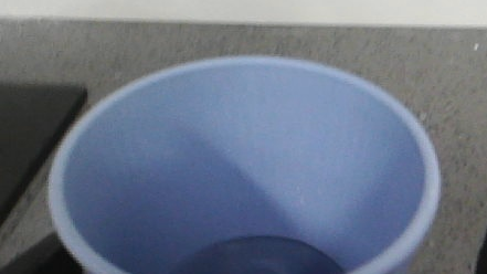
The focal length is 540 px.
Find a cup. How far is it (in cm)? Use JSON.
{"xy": [208, 153], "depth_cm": 16.1}
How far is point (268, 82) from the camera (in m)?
0.154
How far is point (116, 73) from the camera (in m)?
0.357
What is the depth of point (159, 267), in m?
0.157
